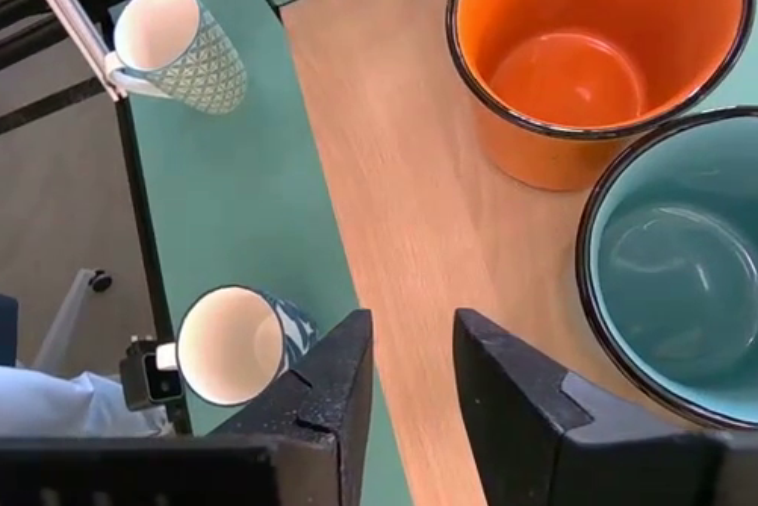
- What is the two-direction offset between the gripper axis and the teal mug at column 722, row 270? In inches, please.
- 6.3 inches to the right / 1.4 inches down
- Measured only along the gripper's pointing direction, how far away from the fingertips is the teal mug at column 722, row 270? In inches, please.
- 4.9 inches
